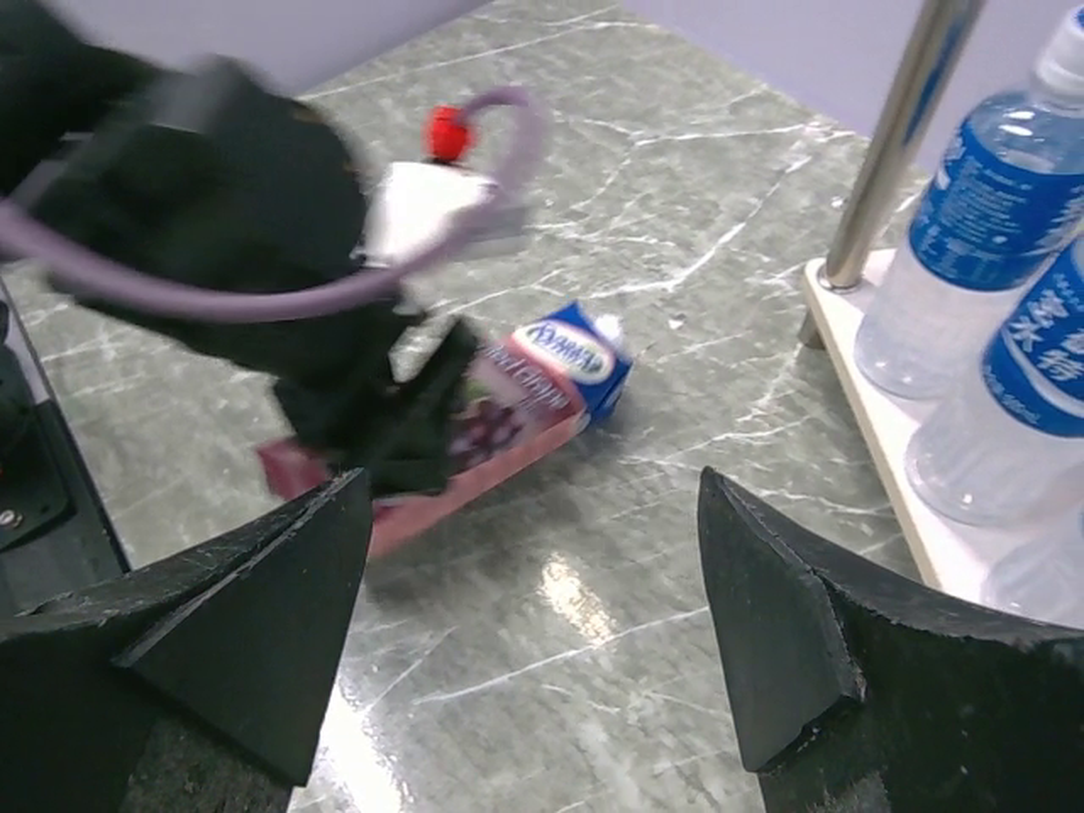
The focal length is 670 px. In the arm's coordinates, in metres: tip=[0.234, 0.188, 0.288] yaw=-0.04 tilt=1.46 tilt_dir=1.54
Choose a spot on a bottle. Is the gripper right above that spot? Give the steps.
Bottle: at (1003, 202)
Going straight down, the gripper lands at: (588, 700)
Error right in the picture ≈ 0.192 m
Error up in the picture ≈ 0.162 m
Picture right, in the arm's axes = (cos(yaw), sin(yaw)) = (cos(-0.04), sin(-0.04)) = (0.999, -0.040)
Picture up, in the arm's axes = (-sin(yaw), cos(yaw)) = (0.040, 0.999)
Move = error right × picture right + error up × picture up = 0.192 × (0.999, -0.040) + 0.162 × (0.040, 0.999) = (0.198, 0.154) m
Target = tip + move = (0.234, 0.188) + (0.198, 0.154) = (0.432, 0.342) m
Distance to move = √(0.198² + 0.154²) = 0.251 m
Lined up (within 0.02 m)? 0.251 ≥ 0.02, so no
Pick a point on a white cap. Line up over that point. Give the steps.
White cap: at (1059, 68)
Going straight down, the gripper lands at: (588, 700)
Error right in the picture ≈ 0.198 m
Error up in the picture ≈ 0.182 m
Picture right, in the arm's axes = (cos(yaw), sin(yaw)) = (cos(-0.04), sin(-0.04)) = (0.999, -0.040)
Picture up, in the arm's axes = (-sin(yaw), cos(yaw)) = (0.040, 0.999)
Move = error right × picture right + error up × picture up = 0.198 × (0.999, -0.040) + 0.182 × (0.040, 0.999) = (0.205, 0.174) m
Target = tip + move = (0.234, 0.188) + (0.205, 0.174) = (0.439, 0.362) m
Distance to move = √(0.205² + 0.174²) = 0.269 m
Lined up already (within 0.02 m)? 0.269 ≥ 0.02, so no
